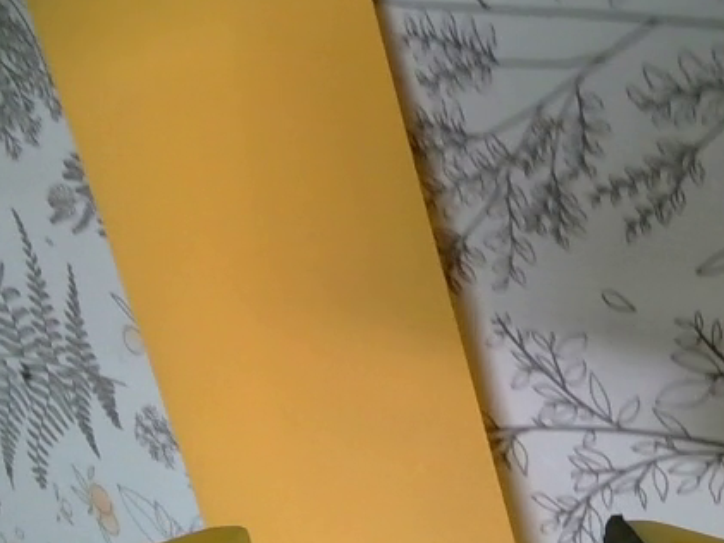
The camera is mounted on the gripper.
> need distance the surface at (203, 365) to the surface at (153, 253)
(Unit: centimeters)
3 centimeters
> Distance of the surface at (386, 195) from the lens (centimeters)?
13 centimeters
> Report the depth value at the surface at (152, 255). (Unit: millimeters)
174 millimeters
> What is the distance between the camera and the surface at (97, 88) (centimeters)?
17 centimeters
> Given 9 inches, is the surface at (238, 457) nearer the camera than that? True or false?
True
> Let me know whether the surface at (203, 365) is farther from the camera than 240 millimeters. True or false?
False
